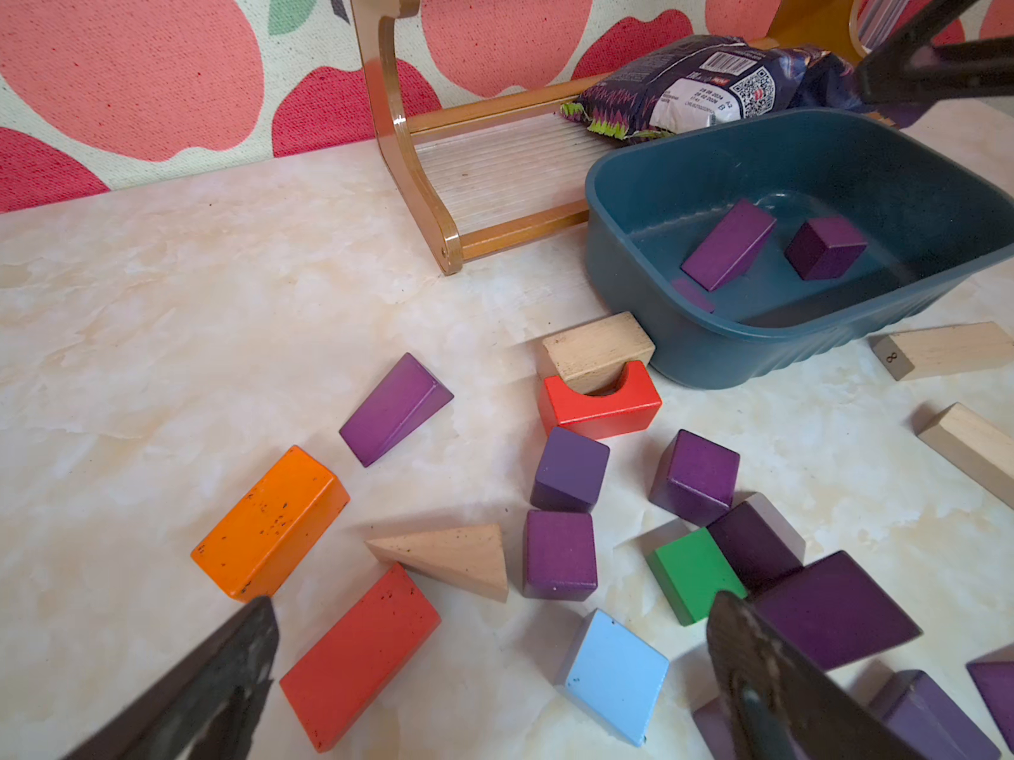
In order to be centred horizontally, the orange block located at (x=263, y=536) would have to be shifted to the right.
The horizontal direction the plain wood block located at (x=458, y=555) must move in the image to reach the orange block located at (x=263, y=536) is left.
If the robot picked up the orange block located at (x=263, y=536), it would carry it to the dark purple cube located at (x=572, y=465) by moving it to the right in the frame.
